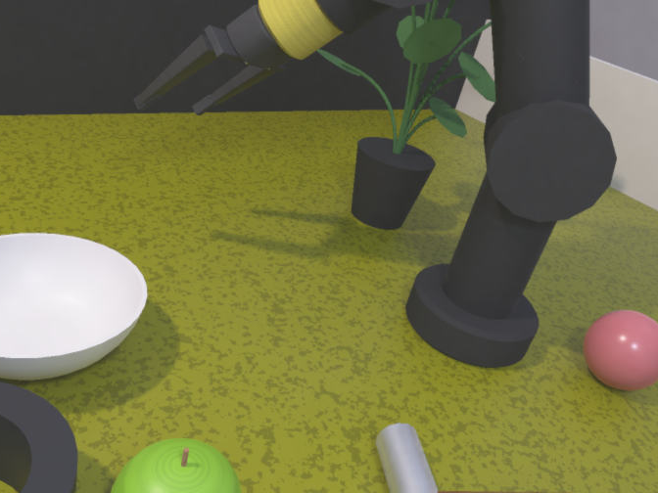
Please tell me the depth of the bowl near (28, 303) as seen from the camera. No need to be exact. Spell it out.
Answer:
Forty-three centimetres.
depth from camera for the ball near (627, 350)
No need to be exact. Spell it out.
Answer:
Forty-nine centimetres.
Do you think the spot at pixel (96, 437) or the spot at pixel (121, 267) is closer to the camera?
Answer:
The spot at pixel (96, 437).
